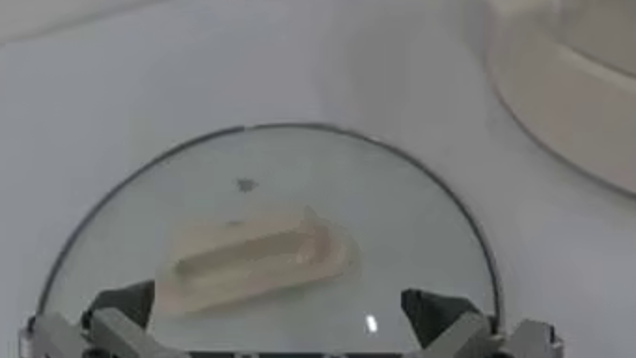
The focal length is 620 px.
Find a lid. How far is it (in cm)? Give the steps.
Location: (275, 179)
Edge pixels: (71, 238), (482, 238)
Size in pixels = 482 - 71 = 411 px
Real size: about 26.6 cm
Distance from the camera = focal length * real size / size in pixels = 620 * 26.6 / 411 = 40.1 cm
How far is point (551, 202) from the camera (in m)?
0.379
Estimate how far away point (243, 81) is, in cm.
51.2
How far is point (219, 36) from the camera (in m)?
0.562
